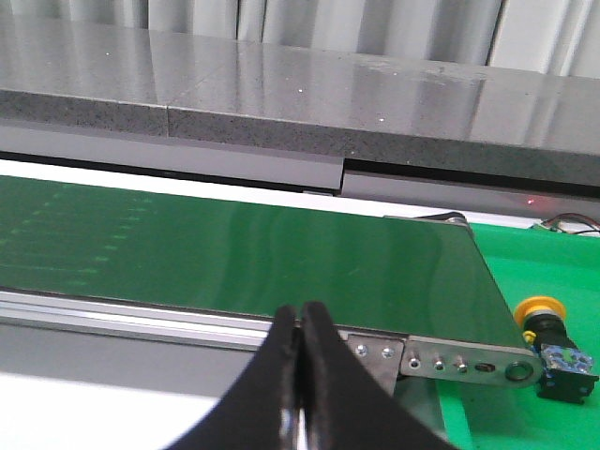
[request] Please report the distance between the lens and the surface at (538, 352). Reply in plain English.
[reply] Estimated at 0.339 m.
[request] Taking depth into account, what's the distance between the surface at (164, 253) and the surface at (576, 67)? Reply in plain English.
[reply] The distance is about 1.118 m.
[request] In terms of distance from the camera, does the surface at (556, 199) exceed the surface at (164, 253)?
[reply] Yes.
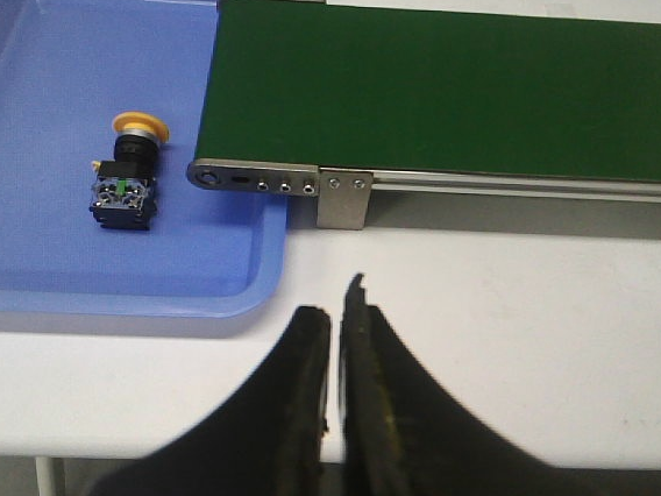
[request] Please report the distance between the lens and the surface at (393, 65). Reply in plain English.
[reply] Estimated at 0.392 m.
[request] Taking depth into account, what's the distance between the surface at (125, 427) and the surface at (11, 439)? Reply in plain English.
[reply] The distance is about 0.061 m.
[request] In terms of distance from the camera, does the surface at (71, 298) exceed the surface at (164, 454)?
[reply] Yes.
